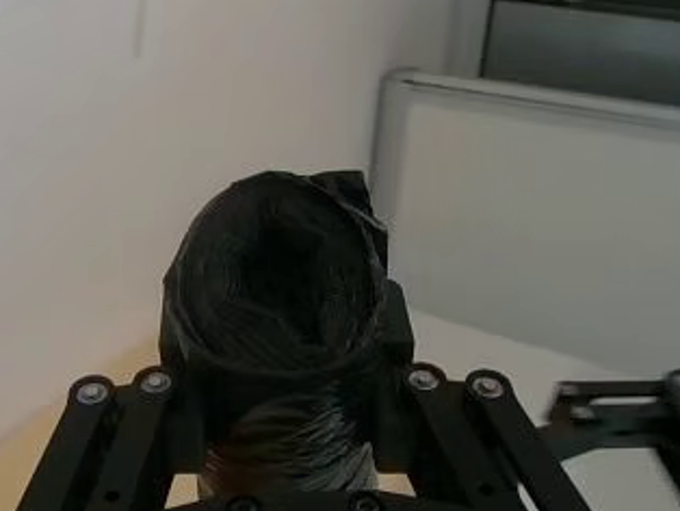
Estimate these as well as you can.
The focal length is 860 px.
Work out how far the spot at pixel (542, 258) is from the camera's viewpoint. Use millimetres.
1034 millimetres

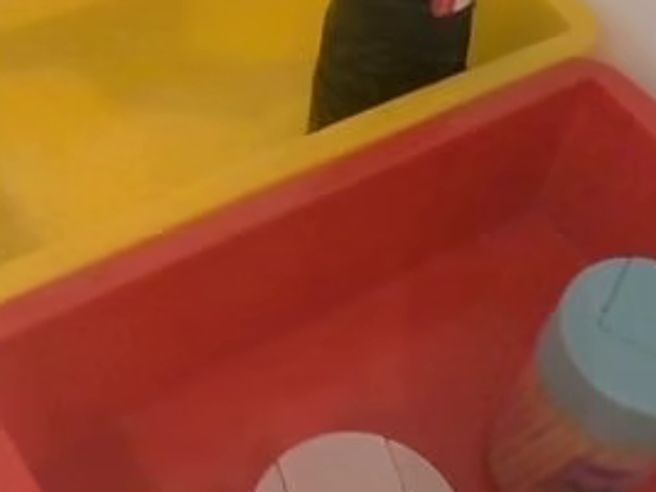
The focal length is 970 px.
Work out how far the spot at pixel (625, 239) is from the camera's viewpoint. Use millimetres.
342 millimetres

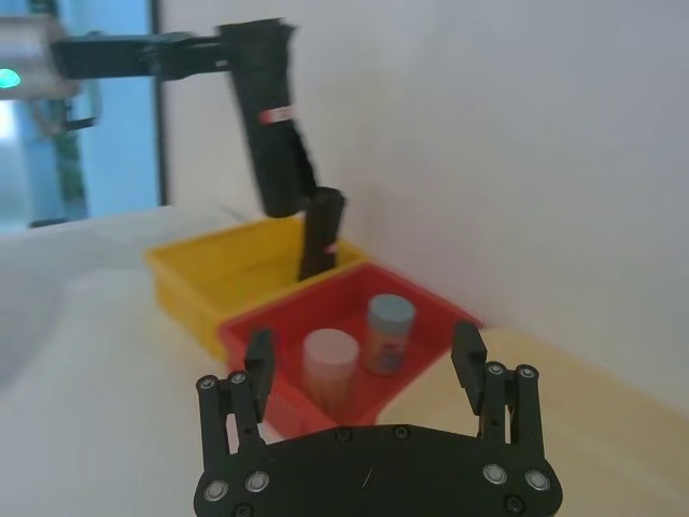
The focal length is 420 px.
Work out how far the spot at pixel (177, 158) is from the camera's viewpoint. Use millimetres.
944 millimetres

